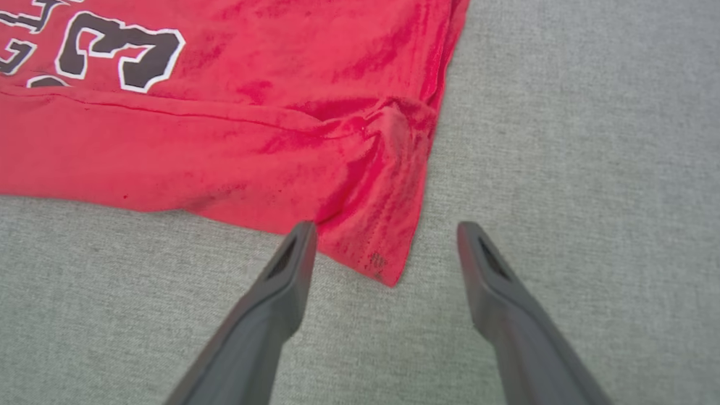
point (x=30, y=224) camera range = 180 mm
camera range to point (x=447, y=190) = 166 mm
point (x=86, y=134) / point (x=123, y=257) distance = 68 mm
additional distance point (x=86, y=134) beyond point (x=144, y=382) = 29 mm
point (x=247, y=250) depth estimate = 165 mm
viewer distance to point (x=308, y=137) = 168 mm
